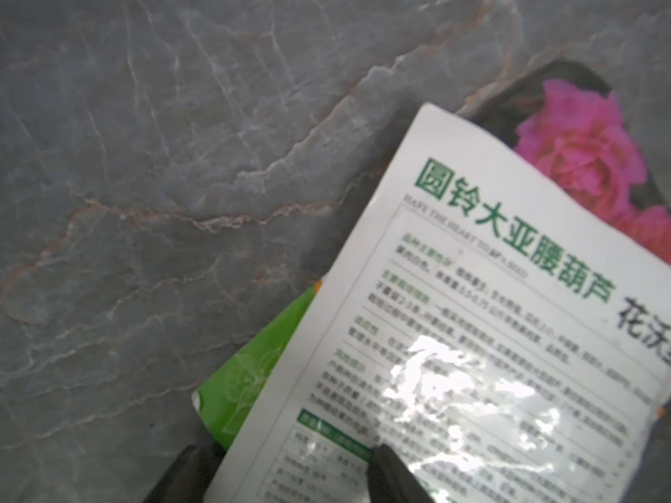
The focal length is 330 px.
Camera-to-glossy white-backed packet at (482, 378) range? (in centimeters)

9.0

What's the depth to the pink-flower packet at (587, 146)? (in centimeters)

11.0

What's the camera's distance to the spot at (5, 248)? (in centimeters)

7.8

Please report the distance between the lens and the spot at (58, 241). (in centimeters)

8.1

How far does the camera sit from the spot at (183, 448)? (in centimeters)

8.5

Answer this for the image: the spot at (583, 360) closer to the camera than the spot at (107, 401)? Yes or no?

no

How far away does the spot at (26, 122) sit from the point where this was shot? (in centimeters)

8.0

